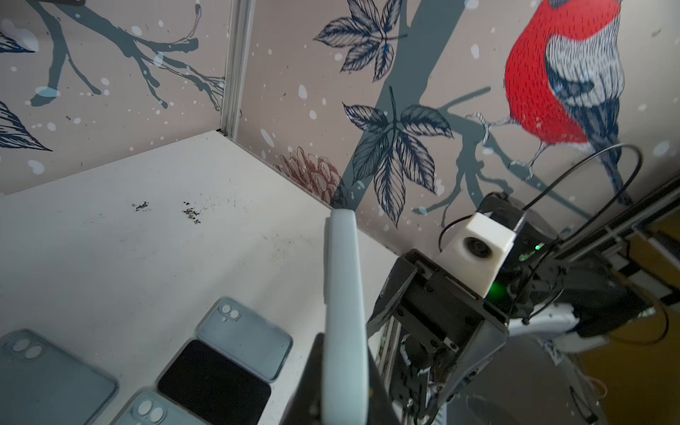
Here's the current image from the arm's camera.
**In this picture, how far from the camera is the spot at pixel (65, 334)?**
about 32.7 cm

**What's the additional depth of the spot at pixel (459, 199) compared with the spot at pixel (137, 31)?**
about 15.2 cm

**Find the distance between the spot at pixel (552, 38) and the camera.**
about 42.6 cm

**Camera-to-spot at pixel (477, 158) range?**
about 56.5 cm

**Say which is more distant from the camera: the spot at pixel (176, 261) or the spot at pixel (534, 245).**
the spot at pixel (176, 261)

